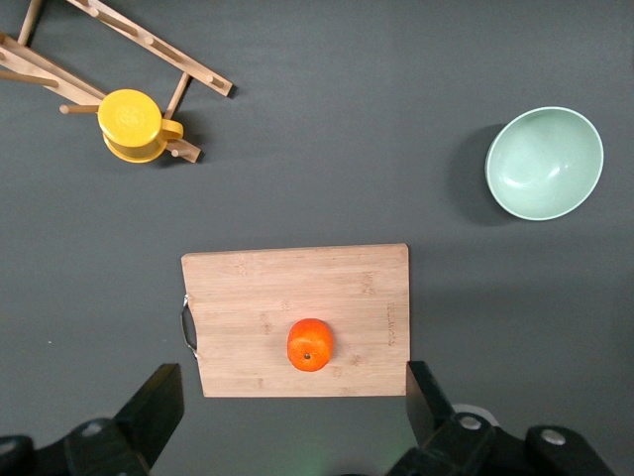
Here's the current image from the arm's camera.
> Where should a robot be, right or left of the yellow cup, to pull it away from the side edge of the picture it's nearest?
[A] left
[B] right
B
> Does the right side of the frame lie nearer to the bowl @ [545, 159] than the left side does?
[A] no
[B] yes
B
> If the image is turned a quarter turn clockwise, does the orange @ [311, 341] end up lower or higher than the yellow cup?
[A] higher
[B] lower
B
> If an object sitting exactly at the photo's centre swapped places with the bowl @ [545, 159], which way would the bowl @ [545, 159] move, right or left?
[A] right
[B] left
B
